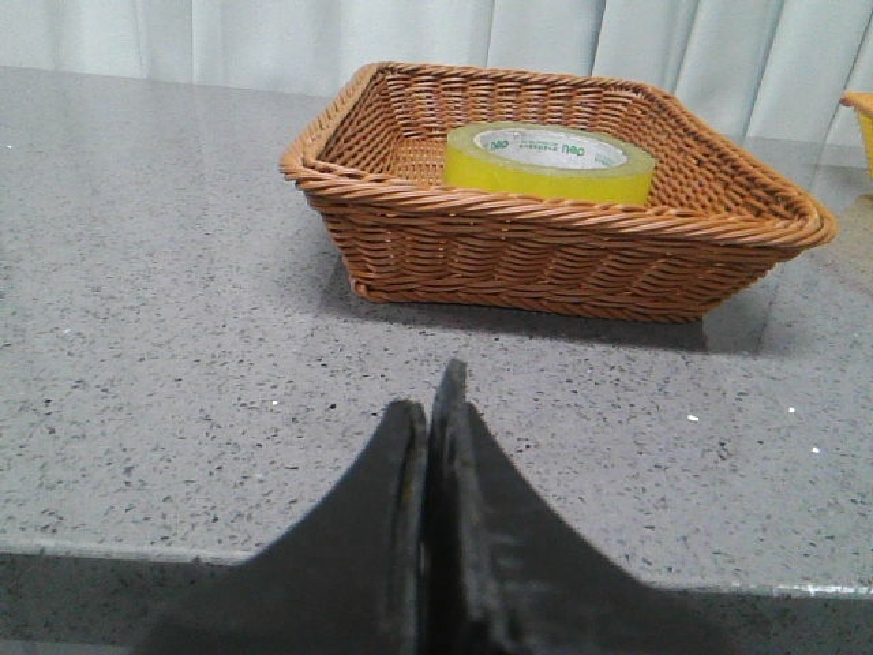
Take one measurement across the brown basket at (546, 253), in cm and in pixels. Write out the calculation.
Actual size ≈ 23.2 cm
Edge pixels: (283, 174), (830, 213)
Size in pixels = √((830 − 283)² + (213 − 174)²) = 548 px
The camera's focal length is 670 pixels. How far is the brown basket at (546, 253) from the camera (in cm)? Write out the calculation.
Distance from the camera = focal length × actual size ÷ size in pixels = 670 × 23.2 ÷ 548 = 28.4 cm
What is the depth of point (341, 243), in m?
0.299
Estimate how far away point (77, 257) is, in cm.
33.5
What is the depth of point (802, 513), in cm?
21.8
